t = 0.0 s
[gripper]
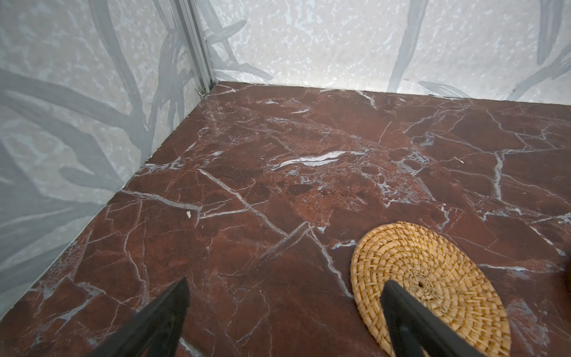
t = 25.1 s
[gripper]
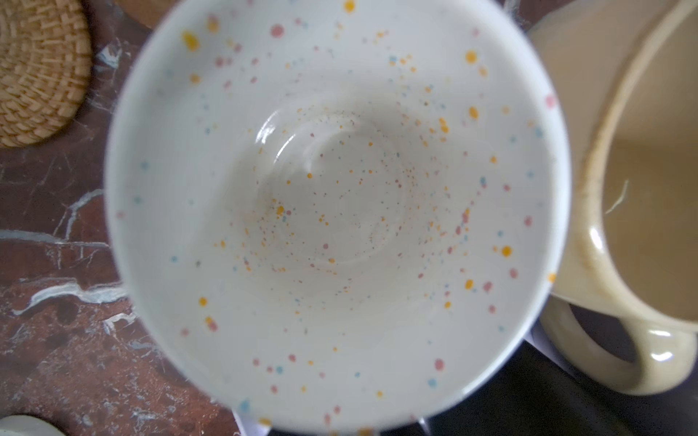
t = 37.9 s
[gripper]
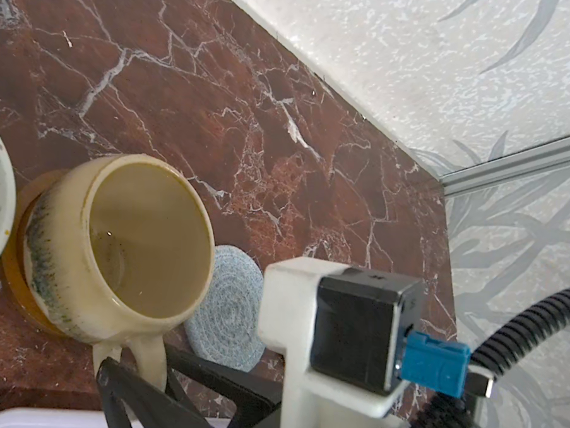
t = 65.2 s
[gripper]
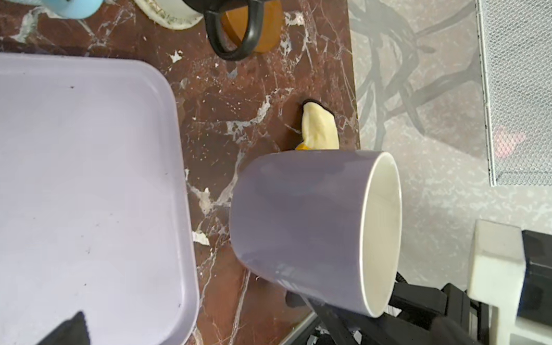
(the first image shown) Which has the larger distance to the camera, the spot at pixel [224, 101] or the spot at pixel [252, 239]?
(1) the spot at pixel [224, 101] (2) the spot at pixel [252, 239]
1
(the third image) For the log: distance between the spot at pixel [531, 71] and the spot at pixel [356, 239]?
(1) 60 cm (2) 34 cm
2
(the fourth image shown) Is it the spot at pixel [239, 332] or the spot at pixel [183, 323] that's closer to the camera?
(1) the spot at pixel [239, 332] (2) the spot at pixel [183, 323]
2
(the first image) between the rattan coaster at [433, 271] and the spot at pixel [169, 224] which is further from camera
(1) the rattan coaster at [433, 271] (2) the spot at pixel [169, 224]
2
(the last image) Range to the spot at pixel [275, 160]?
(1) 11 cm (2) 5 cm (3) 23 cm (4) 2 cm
3
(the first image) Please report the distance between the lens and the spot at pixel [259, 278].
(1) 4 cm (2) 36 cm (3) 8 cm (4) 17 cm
4
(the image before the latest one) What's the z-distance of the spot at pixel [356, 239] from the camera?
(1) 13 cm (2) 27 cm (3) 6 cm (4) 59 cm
4
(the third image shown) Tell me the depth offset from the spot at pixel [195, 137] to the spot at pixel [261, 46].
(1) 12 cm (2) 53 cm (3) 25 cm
1
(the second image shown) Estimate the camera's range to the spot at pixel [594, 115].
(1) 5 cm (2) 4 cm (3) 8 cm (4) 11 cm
1
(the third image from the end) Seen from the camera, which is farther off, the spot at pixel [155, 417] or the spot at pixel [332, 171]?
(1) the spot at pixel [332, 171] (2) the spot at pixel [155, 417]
2
